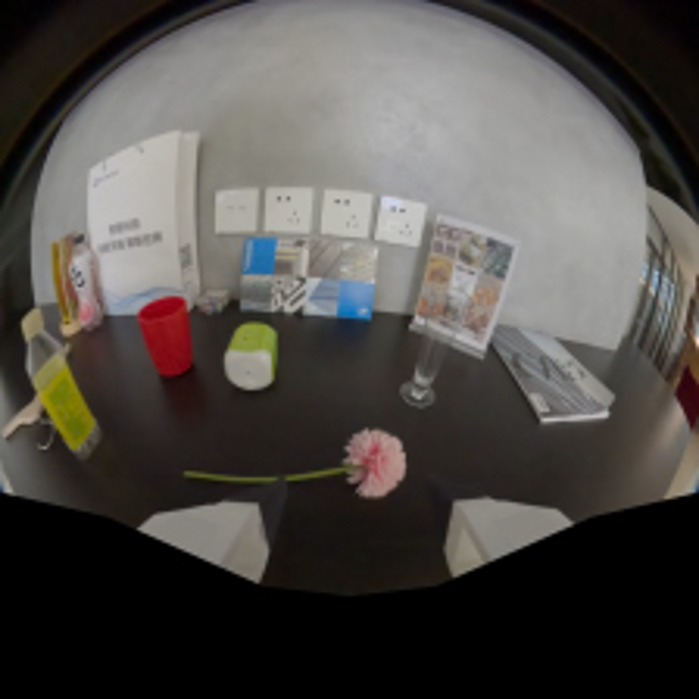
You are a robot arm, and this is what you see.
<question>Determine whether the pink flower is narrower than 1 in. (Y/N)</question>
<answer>N</answer>
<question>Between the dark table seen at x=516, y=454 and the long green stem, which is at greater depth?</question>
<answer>the dark table</answer>
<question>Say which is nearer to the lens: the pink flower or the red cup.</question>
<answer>the pink flower</answer>
